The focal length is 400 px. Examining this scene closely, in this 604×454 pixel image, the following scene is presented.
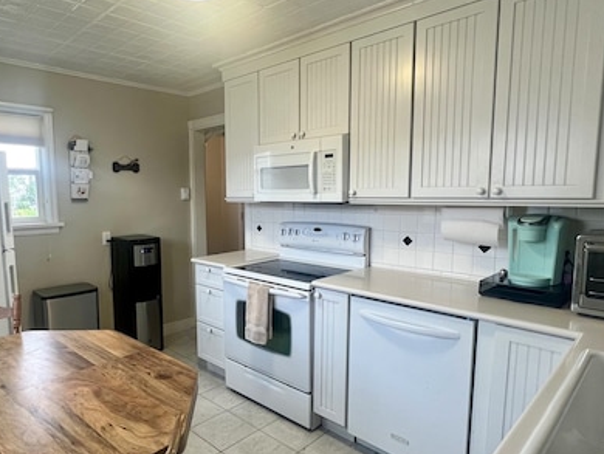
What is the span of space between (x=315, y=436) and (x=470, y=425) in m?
0.91

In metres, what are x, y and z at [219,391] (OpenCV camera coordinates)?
(-0.62, 1.20, 2.82)

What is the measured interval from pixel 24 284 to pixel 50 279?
19 cm

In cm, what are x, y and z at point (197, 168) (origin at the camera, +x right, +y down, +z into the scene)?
(-111, -60, 404)

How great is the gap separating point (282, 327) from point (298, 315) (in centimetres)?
16

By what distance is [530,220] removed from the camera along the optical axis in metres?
1.96

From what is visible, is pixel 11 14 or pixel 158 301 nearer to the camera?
pixel 11 14

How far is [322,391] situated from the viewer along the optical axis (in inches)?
90.6

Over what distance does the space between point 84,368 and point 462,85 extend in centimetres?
208

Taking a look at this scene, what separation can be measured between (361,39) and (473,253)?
1.36m

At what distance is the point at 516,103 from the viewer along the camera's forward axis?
77.5 inches

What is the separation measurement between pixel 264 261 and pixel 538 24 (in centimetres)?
201

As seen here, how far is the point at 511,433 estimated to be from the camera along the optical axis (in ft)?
2.96

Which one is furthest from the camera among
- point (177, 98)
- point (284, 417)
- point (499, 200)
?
point (177, 98)

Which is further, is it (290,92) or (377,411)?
(290,92)

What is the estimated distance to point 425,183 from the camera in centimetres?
225

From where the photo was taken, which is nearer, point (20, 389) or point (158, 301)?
point (20, 389)

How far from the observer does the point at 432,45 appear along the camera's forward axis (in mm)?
2169

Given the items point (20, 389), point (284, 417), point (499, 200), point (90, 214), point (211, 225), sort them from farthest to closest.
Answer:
point (211, 225) → point (90, 214) → point (284, 417) → point (499, 200) → point (20, 389)

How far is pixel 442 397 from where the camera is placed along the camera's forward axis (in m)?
1.90

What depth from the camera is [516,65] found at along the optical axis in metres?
1.96

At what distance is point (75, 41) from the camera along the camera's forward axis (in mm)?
2503

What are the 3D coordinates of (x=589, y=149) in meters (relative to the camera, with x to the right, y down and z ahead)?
(1.13, -0.31, 1.81)
